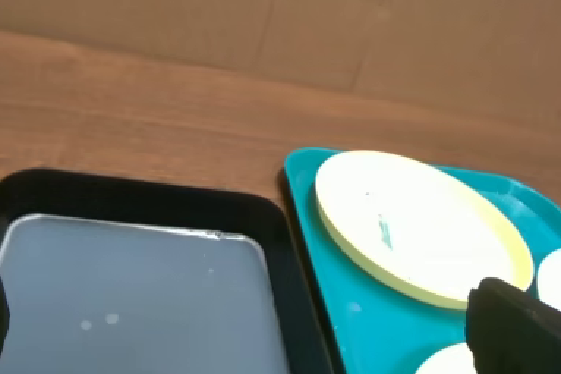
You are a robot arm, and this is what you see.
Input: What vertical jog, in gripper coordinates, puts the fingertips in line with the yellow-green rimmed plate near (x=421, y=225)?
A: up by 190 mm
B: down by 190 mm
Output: B: down by 190 mm
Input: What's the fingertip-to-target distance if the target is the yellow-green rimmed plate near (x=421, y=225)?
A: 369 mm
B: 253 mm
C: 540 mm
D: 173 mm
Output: A: 369 mm
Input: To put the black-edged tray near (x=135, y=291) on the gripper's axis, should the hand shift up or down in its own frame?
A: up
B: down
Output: B: down
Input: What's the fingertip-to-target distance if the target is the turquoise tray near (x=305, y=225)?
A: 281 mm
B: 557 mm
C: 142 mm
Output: A: 281 mm
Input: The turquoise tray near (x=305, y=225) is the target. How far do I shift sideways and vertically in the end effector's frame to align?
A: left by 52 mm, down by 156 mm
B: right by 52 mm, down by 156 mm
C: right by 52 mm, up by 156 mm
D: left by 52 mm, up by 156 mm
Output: B: right by 52 mm, down by 156 mm
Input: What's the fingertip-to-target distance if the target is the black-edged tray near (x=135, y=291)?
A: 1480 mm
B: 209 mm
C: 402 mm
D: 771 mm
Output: B: 209 mm
